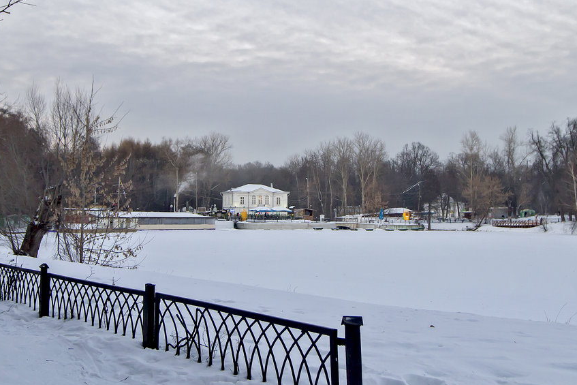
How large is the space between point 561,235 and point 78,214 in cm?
4219

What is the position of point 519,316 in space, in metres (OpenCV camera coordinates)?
(5.21, 2.79, 12.27)

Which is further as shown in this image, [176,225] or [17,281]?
[176,225]

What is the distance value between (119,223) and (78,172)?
2.23m

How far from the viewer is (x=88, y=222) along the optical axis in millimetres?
16215

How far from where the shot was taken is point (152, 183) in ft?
235

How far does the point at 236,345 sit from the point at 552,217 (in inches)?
3068

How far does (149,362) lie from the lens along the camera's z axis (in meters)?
5.20

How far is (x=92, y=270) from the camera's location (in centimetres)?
1157

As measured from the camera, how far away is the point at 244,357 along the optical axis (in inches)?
183

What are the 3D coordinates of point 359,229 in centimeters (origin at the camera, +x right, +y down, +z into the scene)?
(800, 420, 6044)

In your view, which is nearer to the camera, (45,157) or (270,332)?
(270,332)

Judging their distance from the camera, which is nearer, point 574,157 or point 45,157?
point 45,157

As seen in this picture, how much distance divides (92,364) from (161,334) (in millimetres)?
992

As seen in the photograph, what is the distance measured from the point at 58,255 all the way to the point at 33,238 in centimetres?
105

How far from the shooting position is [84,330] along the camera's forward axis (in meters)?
6.44

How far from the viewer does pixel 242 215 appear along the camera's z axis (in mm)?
70741

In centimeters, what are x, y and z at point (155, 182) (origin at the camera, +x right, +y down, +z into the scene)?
(-1845, -145, 7231)

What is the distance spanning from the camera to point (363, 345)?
20.8ft

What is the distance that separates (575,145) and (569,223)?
1466 centimetres

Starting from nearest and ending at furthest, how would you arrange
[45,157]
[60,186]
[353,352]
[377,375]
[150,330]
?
[353,352]
[377,375]
[150,330]
[60,186]
[45,157]

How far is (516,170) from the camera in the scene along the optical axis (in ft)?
256

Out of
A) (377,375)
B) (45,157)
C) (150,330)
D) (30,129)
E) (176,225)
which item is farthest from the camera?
(176,225)
